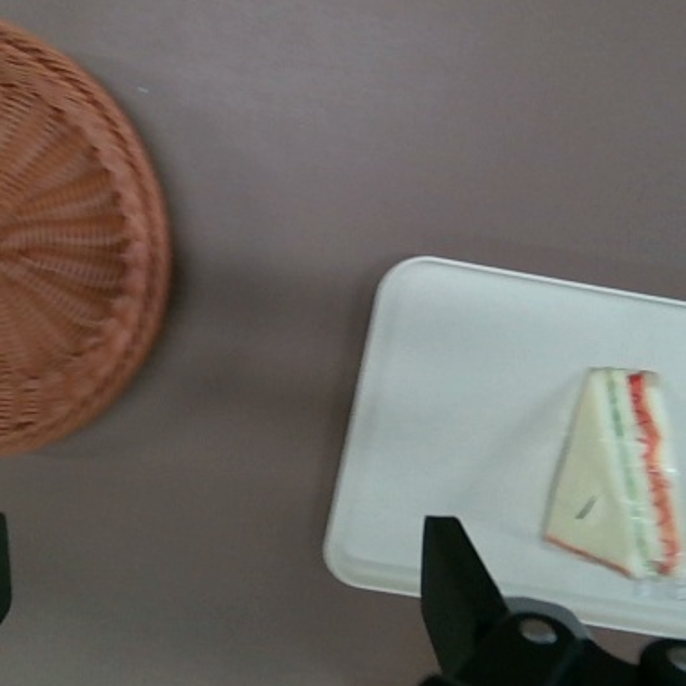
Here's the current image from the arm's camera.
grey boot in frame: NO.
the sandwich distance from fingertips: 40.5 cm.
